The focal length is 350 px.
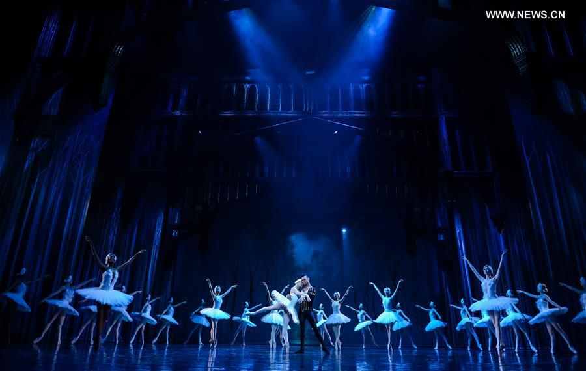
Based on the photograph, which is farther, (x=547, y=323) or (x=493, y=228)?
(x=493, y=228)

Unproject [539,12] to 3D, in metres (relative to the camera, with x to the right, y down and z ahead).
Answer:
(7.02, -4.95, 10.06)

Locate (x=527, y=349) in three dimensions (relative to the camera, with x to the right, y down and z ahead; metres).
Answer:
(5.82, 4.07, 8.77)

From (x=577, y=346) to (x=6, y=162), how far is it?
1318 centimetres

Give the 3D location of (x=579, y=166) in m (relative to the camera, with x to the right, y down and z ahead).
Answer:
(6.89, -0.46, 8.50)

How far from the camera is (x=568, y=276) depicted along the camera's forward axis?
813 centimetres

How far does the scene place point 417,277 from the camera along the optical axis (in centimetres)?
1594

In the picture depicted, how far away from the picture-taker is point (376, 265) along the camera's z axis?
53.6 ft

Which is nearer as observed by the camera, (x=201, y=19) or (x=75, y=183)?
(x=75, y=183)

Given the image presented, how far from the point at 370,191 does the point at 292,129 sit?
4248mm

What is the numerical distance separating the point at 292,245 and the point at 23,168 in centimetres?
1114

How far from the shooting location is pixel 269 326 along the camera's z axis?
15477 millimetres

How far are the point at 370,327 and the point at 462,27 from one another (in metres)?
12.2

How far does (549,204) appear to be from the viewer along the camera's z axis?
893cm

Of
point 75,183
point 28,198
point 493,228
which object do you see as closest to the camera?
point 28,198

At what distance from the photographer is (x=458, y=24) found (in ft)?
39.3

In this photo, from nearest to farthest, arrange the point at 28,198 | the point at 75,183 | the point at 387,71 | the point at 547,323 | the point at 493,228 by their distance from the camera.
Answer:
the point at 547,323, the point at 28,198, the point at 75,183, the point at 493,228, the point at 387,71

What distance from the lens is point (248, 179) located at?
15.0 metres

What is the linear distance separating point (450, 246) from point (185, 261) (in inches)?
443

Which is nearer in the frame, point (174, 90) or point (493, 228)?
point (493, 228)

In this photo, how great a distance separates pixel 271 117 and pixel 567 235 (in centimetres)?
983

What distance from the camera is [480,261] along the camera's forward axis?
12.3 metres

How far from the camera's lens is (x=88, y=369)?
2.60 metres
